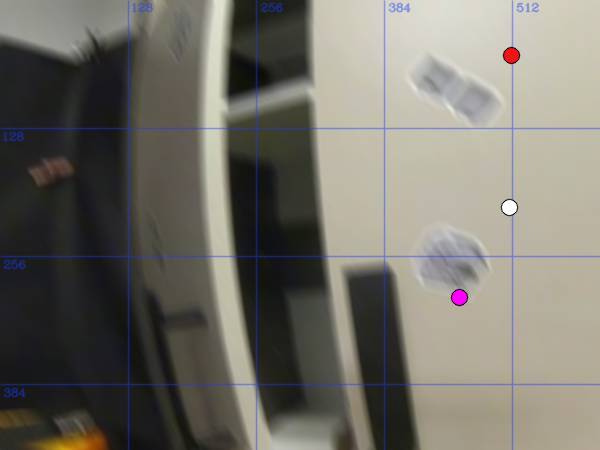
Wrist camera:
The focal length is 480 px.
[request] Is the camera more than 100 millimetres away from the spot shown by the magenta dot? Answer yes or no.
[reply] yes
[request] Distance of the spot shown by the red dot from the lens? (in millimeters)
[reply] approx. 312 millimetres
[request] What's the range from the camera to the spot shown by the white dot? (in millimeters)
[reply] approx. 309 millimetres
